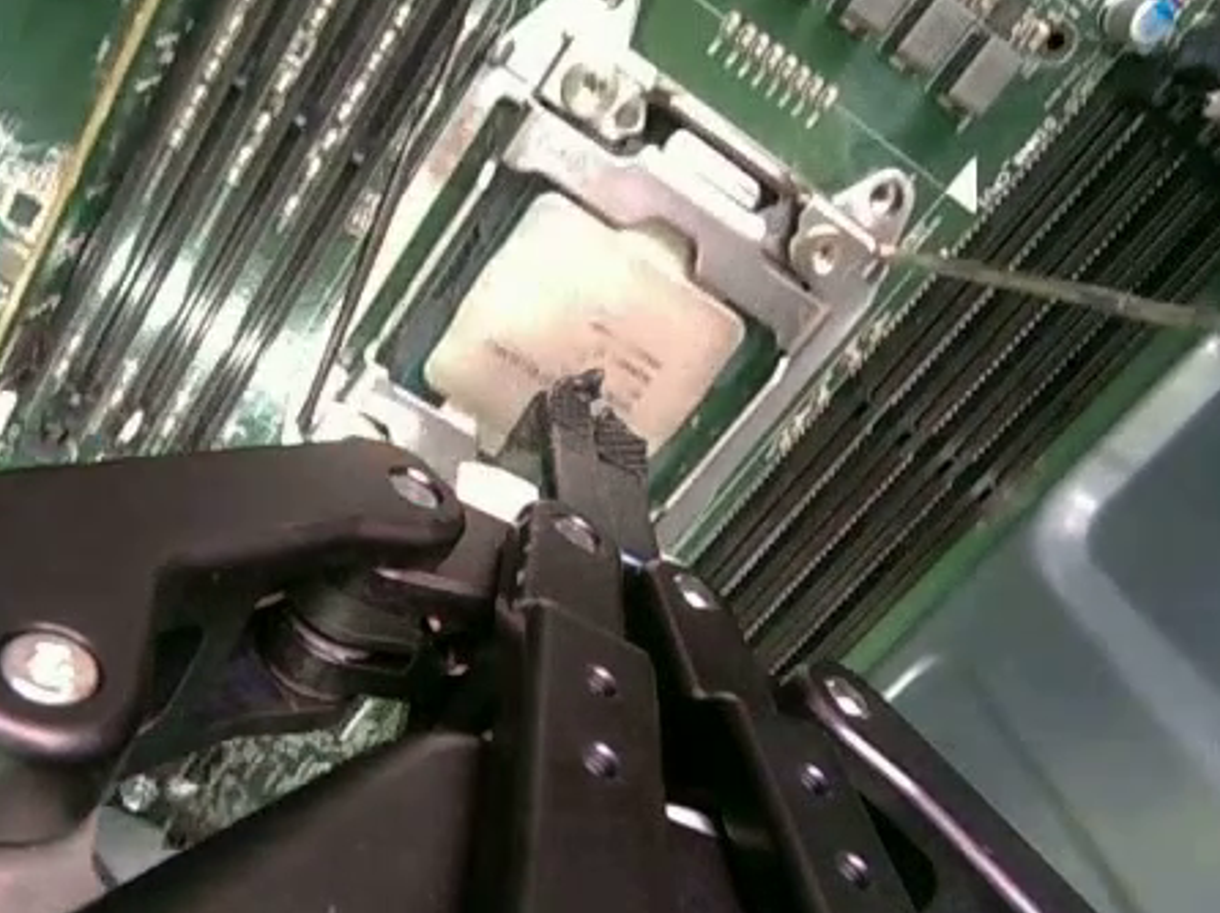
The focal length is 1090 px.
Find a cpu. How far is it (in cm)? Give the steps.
Position in the image: (564, 318)
Edges: (486, 270), (685, 419)
Size in the image = sqrt((685 - 486)^2 + (419 - 270)^2) = 249 px
Actual size: about 4.2 cm
Distance = focal length * actual size / size in the image = 1090 * 4.2 / 249 = 18.4 cm
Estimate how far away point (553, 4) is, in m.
0.160
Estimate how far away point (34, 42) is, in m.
0.163
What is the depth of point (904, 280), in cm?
18.2
